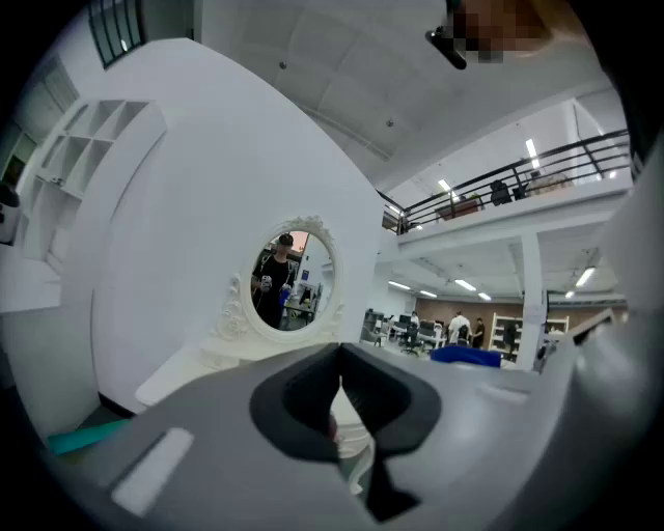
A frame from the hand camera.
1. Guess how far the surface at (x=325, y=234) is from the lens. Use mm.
878 mm
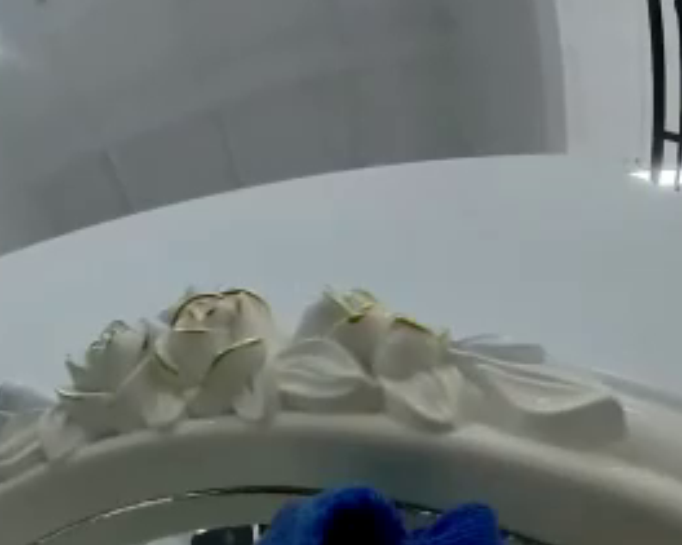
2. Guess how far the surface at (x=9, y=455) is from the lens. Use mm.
119 mm
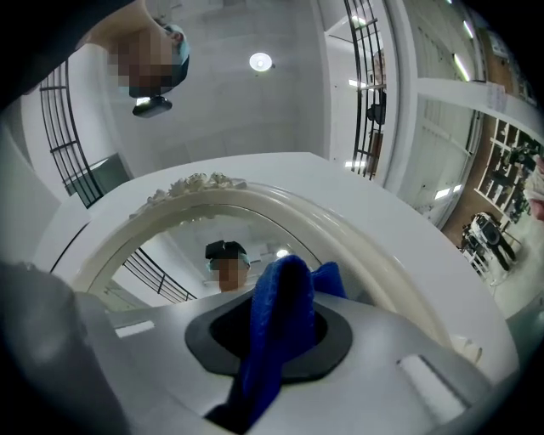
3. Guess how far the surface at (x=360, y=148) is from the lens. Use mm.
2327 mm
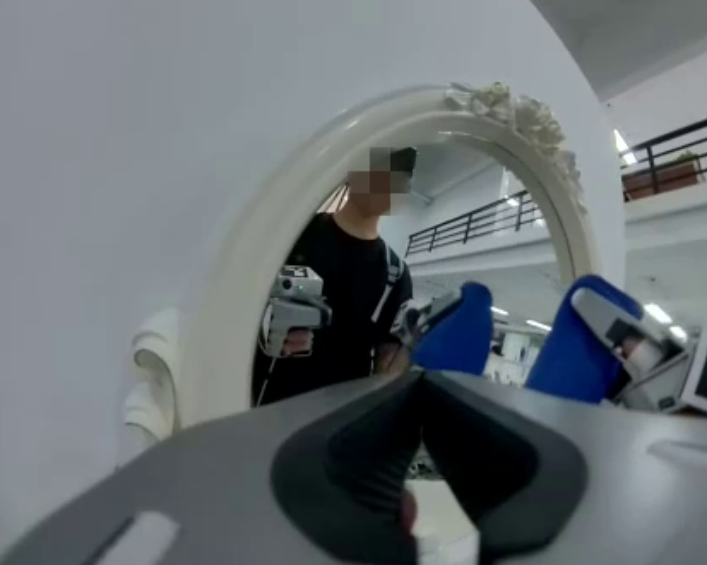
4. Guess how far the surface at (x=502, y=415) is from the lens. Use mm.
67 mm
